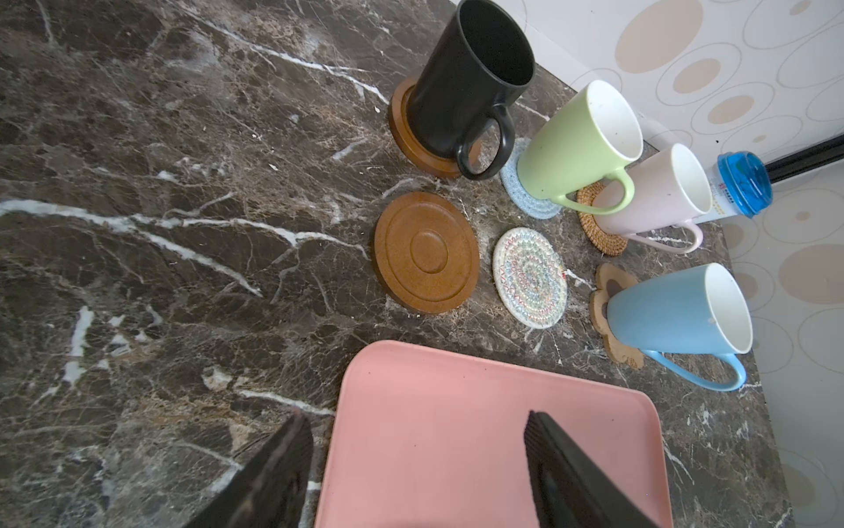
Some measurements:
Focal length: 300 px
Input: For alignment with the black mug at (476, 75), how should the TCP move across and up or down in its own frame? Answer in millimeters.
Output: right: 45 and up: 106
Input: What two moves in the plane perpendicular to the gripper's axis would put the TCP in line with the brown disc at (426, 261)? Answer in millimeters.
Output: right: 8 and down: 33
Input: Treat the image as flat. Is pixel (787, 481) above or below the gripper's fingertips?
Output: Below
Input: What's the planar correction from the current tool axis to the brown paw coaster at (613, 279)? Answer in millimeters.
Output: right: 263 and down: 108
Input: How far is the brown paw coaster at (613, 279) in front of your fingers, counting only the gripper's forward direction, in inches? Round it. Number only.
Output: 11
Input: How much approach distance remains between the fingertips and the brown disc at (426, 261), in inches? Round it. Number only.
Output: 7
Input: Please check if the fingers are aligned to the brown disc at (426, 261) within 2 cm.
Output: No
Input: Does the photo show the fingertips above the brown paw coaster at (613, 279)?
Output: No
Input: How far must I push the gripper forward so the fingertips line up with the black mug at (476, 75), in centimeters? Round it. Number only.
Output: 20
